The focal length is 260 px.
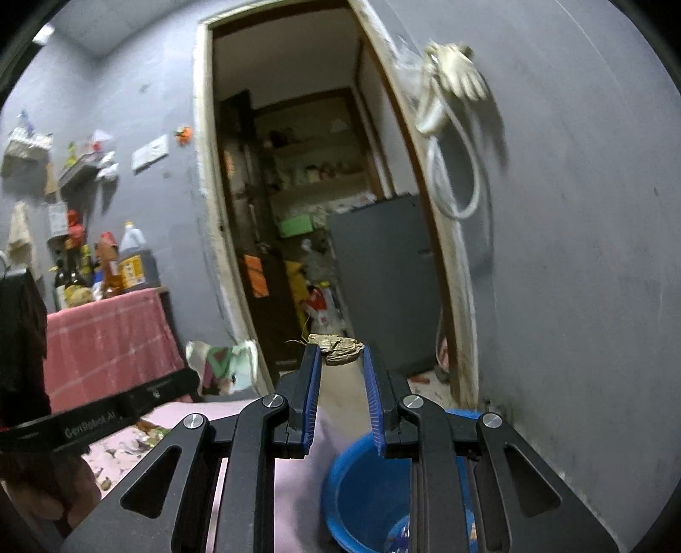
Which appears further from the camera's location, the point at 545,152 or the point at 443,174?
the point at 443,174

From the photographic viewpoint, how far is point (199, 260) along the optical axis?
750 mm

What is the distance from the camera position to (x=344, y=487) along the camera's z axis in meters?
0.285

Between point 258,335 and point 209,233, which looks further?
point 258,335

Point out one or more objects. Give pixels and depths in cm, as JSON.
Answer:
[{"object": "brown peanut shell", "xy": [339, 350], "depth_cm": 12.6}, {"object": "blue basin", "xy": [366, 489], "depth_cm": 32.2}]

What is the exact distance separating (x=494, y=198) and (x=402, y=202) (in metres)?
0.524

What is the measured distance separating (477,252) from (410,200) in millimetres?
482

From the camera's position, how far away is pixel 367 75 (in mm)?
1403

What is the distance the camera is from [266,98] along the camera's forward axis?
1.751 metres

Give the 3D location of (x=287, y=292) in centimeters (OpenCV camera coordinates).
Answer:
(-31.2, 5.4, 160.9)

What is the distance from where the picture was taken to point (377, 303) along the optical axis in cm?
114.8

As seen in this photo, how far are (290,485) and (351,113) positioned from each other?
2287mm

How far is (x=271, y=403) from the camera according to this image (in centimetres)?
7.6

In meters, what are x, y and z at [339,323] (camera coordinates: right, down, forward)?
(0.011, 0.263, 1.743)

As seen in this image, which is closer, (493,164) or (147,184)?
(493,164)

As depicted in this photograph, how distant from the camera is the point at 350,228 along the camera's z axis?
3.623ft

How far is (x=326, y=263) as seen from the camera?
1.763 metres

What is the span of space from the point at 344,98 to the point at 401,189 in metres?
1.049
